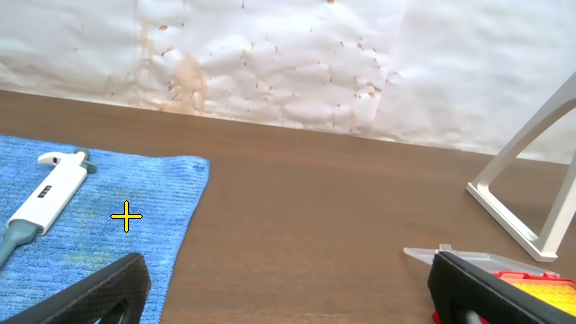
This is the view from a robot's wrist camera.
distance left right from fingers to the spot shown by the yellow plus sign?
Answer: Left: 18.9 cm
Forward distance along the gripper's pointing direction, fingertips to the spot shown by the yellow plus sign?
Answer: 18.5 cm
